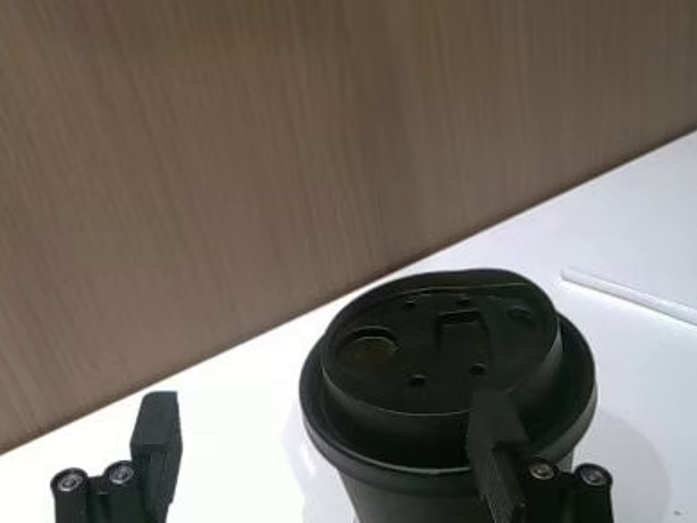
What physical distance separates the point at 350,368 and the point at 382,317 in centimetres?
2.5

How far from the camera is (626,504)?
27.9 cm

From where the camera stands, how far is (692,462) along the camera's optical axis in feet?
0.959

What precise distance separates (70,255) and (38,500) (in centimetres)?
12.3

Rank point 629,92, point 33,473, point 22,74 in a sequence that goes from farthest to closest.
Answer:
point 629,92
point 33,473
point 22,74

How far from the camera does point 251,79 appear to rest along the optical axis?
0.363 metres

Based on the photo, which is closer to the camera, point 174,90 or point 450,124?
point 174,90

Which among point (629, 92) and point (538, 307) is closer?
point (538, 307)

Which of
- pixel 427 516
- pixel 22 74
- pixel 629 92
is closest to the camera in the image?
pixel 427 516

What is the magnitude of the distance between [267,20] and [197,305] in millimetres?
159

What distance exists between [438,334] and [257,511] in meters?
0.143

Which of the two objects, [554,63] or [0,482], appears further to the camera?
[554,63]

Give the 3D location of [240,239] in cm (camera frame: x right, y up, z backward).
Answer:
(-6.1, 1.3, -39.5)

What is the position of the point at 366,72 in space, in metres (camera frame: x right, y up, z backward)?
(0.009, 0.105, -0.396)

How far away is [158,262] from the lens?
37.5cm

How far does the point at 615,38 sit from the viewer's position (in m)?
0.482

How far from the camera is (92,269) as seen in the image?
357mm

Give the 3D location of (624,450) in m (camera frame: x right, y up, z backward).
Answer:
(0.115, -0.079, -0.303)

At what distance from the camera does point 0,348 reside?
348mm

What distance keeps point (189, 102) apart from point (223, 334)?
0.138 metres

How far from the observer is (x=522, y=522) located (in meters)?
0.142

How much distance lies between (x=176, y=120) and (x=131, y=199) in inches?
1.82

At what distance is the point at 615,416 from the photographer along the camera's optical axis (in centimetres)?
32.0
